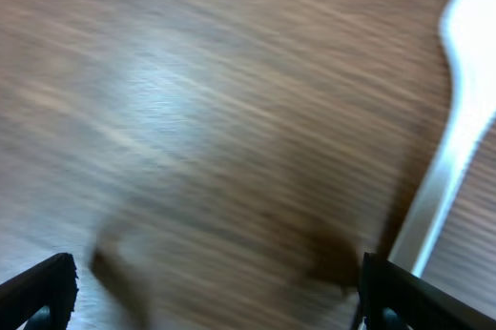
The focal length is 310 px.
- Does the white spoon lie closer than 16 cm to the tips of the claw? (Y/N)
= Y
